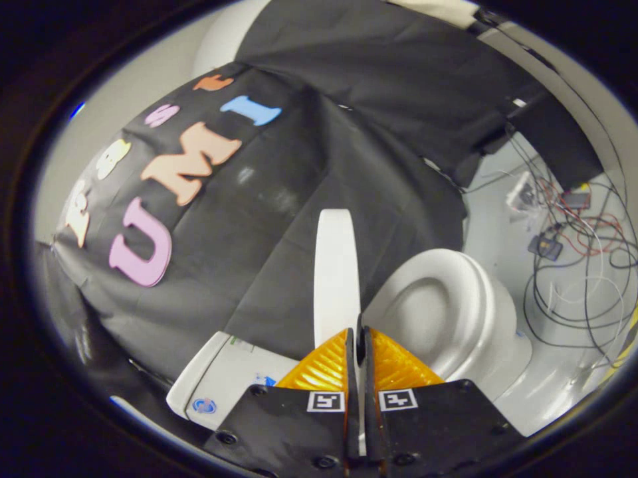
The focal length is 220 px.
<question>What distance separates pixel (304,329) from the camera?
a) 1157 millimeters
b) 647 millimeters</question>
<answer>b</answer>
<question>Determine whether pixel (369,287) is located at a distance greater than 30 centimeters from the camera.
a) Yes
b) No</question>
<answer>a</answer>
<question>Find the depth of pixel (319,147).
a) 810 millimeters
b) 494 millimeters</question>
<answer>a</answer>
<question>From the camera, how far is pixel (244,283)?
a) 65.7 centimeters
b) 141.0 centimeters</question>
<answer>a</answer>
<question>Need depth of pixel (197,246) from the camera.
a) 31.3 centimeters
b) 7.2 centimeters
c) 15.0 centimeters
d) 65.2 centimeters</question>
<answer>d</answer>
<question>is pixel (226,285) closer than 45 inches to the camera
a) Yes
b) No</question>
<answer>a</answer>
